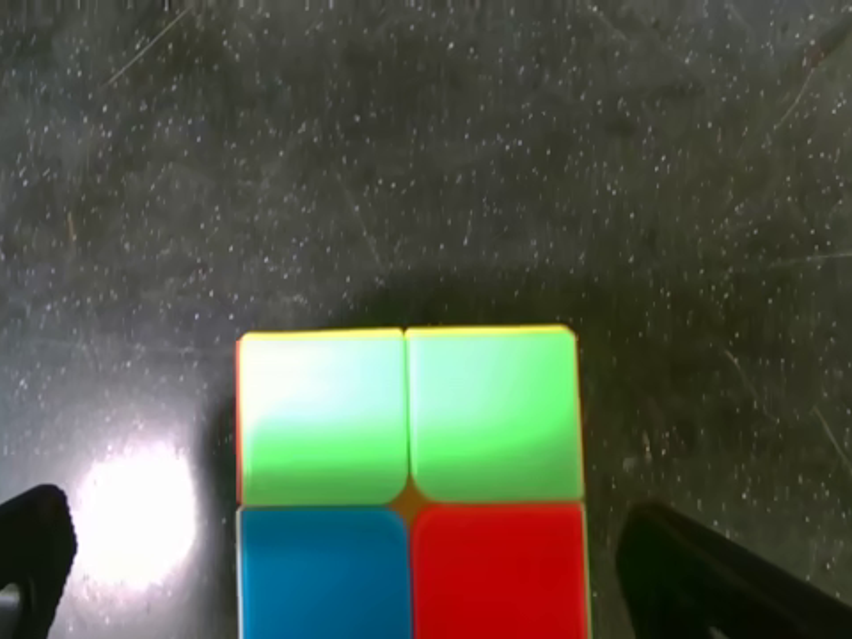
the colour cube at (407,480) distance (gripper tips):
2.2 centimeters
